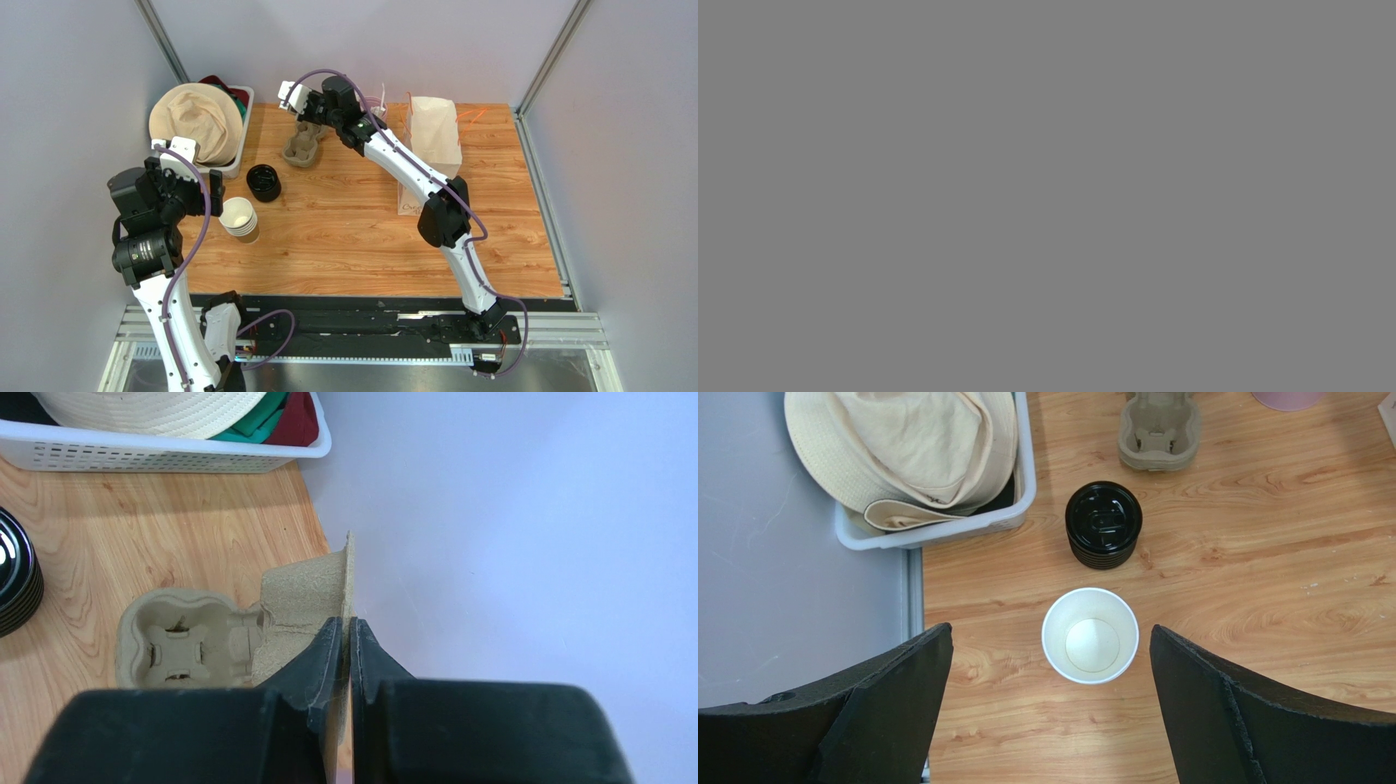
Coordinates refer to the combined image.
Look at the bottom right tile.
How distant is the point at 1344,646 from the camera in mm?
420

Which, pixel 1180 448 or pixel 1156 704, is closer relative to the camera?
pixel 1156 704

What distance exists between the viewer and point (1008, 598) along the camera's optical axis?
499mm

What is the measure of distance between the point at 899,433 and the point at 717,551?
0.189 metres

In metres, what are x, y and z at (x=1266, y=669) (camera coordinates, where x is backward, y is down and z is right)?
(-0.426, 0.095, 0.260)

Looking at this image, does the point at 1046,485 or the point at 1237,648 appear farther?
the point at 1046,485

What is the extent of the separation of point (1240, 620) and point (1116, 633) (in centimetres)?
17.3

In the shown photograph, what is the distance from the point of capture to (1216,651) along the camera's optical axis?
440 mm

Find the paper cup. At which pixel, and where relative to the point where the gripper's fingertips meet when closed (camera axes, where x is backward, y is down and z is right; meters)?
(1089, 635), offset (-0.261, 0.032, 0.044)

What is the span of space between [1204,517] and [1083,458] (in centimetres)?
19.8

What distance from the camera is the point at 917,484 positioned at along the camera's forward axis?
38.1 cm

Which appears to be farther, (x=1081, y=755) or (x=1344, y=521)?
(x=1344, y=521)

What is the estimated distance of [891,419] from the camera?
0.334 metres

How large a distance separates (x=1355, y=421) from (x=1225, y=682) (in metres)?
0.619

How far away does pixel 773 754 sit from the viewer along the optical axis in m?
0.054

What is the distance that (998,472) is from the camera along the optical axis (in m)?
0.474

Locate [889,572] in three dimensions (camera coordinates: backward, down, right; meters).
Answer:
(-0.530, -0.028, -0.245)

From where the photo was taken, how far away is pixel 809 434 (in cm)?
38.5
